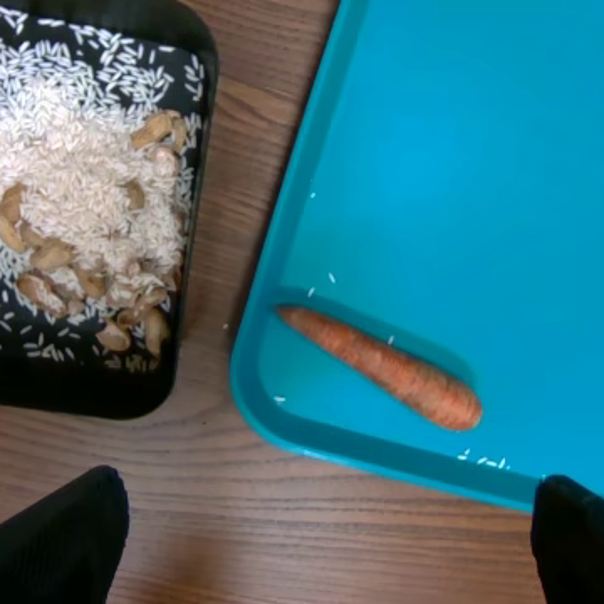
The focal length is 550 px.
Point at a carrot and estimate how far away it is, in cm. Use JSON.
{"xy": [415, 380], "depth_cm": 28.4}
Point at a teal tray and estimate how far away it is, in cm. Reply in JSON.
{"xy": [571, 210], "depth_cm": 29.6}
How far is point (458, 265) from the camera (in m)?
0.296
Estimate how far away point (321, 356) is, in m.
0.300
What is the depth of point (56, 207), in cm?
25.6
